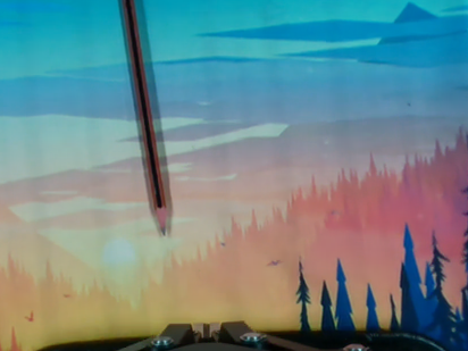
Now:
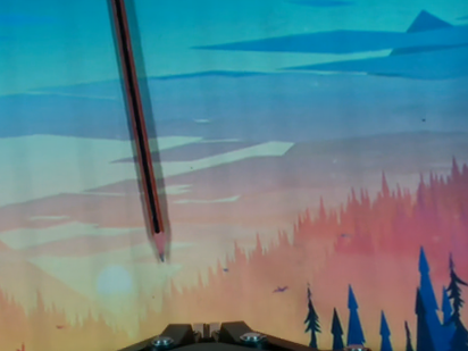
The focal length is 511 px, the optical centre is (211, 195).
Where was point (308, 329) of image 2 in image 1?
[299, 301]
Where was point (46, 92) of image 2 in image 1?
[57, 75]
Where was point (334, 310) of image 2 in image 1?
[324, 283]
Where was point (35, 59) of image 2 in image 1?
[48, 44]
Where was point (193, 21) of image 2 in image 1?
[196, 10]
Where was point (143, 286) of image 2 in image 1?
[146, 258]
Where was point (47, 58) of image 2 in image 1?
[59, 43]
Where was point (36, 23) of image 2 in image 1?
[50, 11]
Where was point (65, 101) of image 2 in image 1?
[75, 84]
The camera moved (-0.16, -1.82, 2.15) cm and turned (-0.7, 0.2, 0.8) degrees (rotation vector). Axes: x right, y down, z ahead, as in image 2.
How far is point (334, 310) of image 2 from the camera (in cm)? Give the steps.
Match in image 1: (324, 283)
Lens distortion: small
Corrected for the turn = (324, 283) rotated by (0.7, -0.2, -0.8) degrees = (323, 275)
Parallax in y = 275 - 310 = -35 px
Pixels from centre = 275 - 195 = 80 px
Depth = (focal length × move down - pixels from centre × move ahead) / parallax = (511 × (-1.82) - 80 × 2.15) / (-35) = (-930.02 - 172) / (-35) = -1102.02 / (-35) = 31.5 cm
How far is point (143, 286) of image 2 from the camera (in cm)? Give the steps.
Match in image 1: (146, 258)
Lens distortion: small
Corrected for the turn = (146, 258) rotated by (0.7, -0.2, -0.8) degrees = (145, 253)
Parallax in y = 253 - 286 = -33 px
Pixels from centre = 253 - 195 = 58 px
Depth = (focal length × move down - pixels from centre × move ahead) / parallax = (511 × (-1.82) - 58 × 2.15) / (-33) = (-930.02 - 124.7) / (-33) = -1054.72 / (-33) = 32.0 cm
